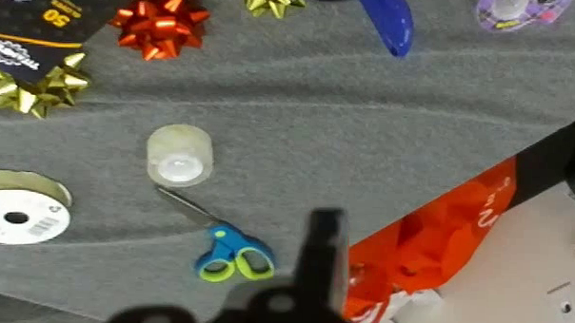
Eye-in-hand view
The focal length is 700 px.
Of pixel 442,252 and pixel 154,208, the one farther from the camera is pixel 442,252.
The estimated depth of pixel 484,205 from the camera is 1.6 metres.
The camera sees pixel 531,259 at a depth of 1.8 metres.
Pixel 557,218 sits 1.7 metres from the camera.
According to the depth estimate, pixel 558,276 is 1.7 metres from the camera.
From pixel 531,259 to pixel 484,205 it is 0.3 metres.
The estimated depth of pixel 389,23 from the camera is 0.4 metres.
